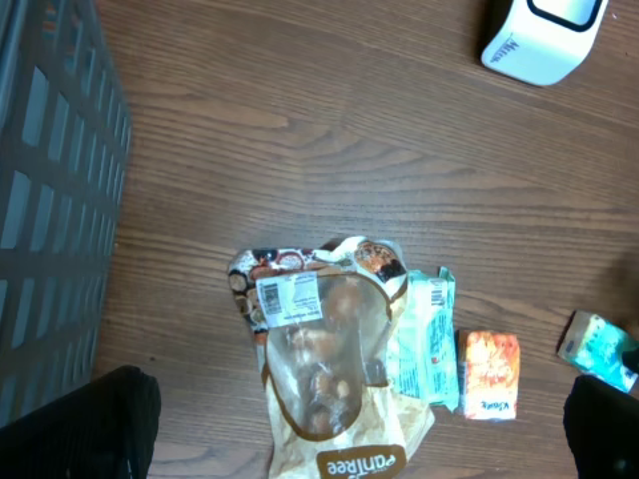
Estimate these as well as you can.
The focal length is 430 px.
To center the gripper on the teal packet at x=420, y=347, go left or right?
right
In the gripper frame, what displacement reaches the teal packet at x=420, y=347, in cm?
5.3 centimetres to the right; 17.6 centimetres down; 22.5 centimetres forward
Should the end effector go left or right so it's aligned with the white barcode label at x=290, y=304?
left
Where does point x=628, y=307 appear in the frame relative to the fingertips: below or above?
above
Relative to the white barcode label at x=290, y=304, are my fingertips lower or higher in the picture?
lower
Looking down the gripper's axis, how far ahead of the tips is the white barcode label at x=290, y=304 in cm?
about 21.0 centimetres
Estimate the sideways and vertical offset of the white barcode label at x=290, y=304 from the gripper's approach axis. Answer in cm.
5.2 centimetres to the left; 12.0 centimetres down
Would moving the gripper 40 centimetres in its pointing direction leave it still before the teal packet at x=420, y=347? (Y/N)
N
